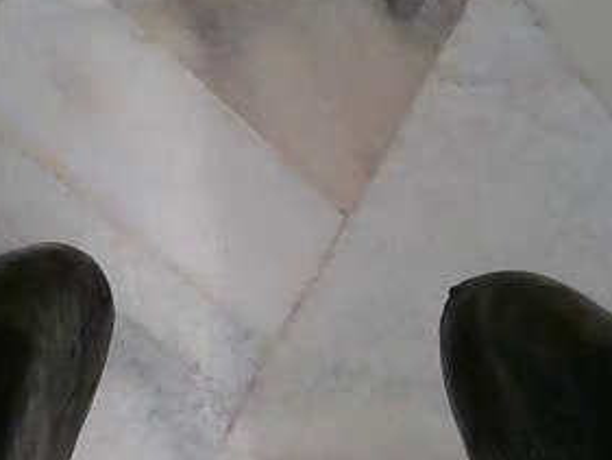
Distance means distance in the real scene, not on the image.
### How far from the spot at (147,448) is the spot at (127,347)?
About 3.0 in

### Depth-wise, how much farther is the spot at (147,448) than the spot at (543,367)?
About 21.6 in

### From where this photo was taken, how far away is the spot at (131,310)?
About 24.5 in

### The spot at (308,223) is how far from the camera?
About 26.0 in

